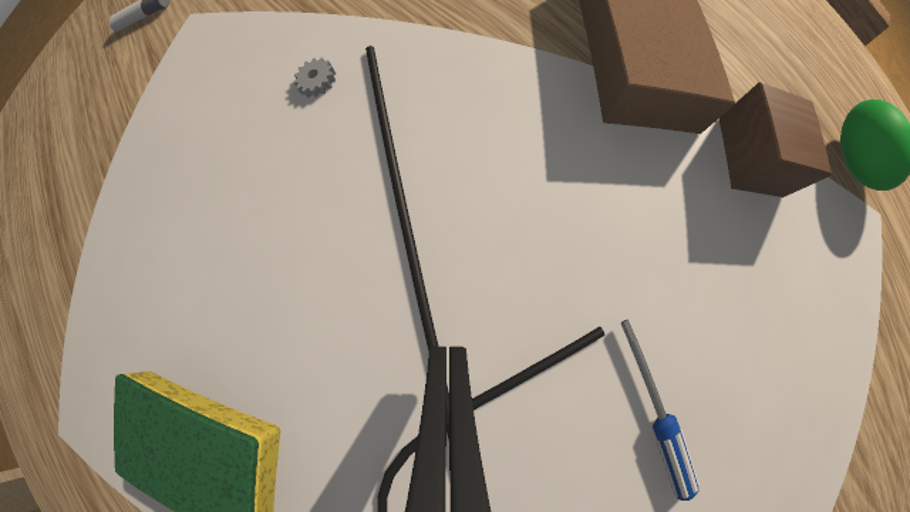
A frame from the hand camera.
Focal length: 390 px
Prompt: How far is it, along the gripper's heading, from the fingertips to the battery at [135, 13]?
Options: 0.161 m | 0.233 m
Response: 0.161 m

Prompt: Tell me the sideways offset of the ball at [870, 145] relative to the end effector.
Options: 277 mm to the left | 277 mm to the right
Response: 277 mm to the right

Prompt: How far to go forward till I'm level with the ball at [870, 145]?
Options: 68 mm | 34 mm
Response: 34 mm

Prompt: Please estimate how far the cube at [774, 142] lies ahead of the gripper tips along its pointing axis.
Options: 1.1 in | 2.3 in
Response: 1.1 in

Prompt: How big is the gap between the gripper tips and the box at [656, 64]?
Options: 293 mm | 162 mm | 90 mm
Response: 162 mm

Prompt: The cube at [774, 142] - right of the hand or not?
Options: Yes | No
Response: Yes

